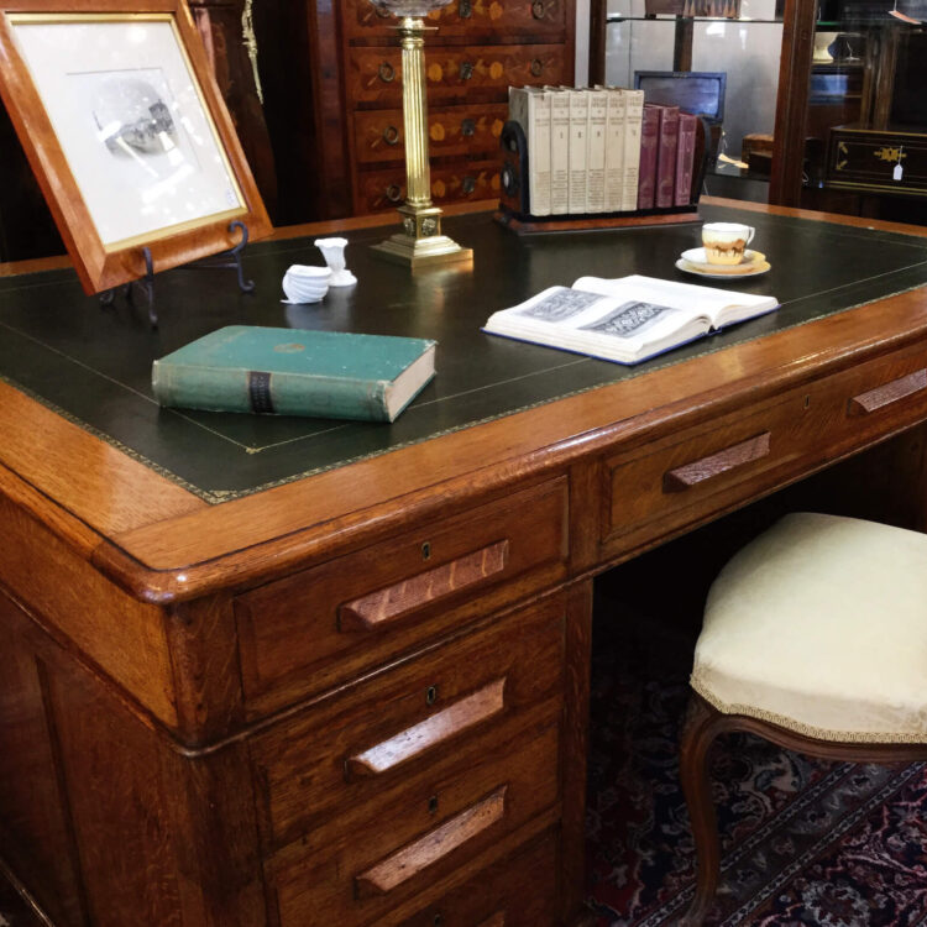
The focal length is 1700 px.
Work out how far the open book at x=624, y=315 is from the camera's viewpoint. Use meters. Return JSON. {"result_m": 2.218}
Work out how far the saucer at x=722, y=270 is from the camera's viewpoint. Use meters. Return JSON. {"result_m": 2.490}
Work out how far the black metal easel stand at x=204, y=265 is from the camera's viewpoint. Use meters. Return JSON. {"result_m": 2.333}
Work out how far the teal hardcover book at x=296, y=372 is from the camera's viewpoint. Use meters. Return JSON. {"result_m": 1.909}
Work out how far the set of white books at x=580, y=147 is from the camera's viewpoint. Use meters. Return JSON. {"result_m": 2.781}
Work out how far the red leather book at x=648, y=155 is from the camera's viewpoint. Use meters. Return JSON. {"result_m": 2.846}
